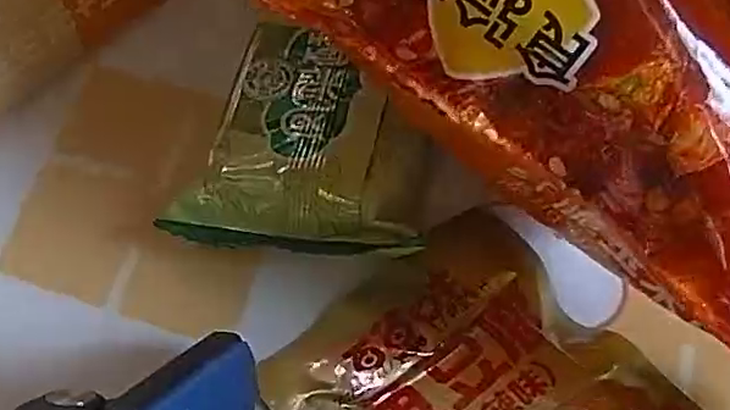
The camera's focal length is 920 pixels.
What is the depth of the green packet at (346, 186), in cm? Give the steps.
Actual size ≈ 4.4 cm
Endpoints: (220, 121), (419, 225)
Size in pixels = √((419 − 220)² + (225 − 121)²) = 225 px
Distance = focal length × actual size / size in pixels = 920 × 4.4 / 225 = 18.0 cm
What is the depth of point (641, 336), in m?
0.171
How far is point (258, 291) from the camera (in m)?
0.170
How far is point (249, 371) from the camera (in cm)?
12.5
